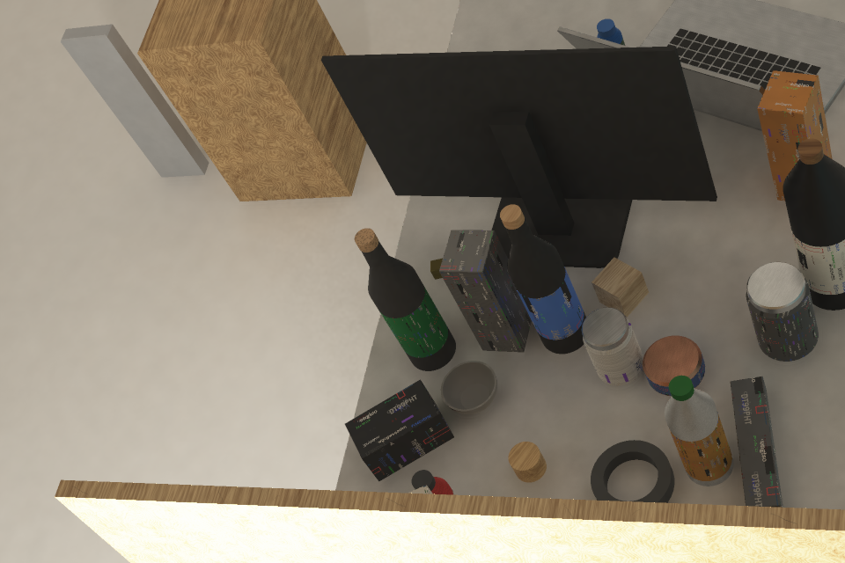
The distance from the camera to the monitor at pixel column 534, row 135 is 209 cm.
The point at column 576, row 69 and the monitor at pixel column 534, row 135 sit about 16 cm from each other.
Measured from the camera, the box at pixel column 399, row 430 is 207 cm away.
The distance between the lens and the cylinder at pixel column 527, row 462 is 201 cm.
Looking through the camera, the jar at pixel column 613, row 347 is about 200 cm away.
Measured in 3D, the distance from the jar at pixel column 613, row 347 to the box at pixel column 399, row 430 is 33 cm.
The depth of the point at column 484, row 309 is 209 cm.
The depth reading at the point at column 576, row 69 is 196 cm.
